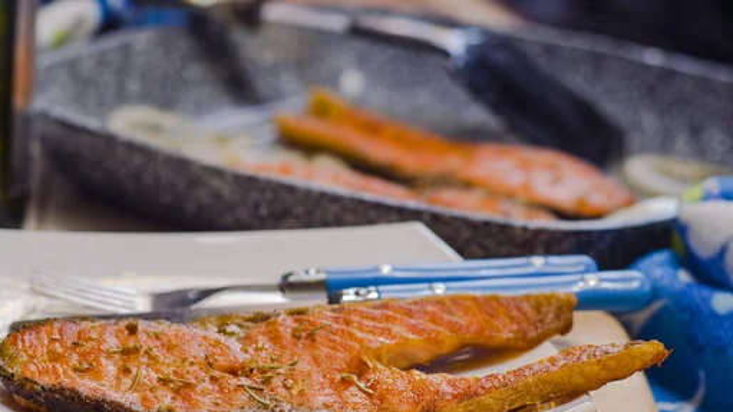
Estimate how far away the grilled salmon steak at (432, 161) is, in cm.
87.2
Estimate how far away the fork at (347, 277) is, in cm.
63.2
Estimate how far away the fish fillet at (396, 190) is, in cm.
82.2
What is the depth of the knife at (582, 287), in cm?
62.5
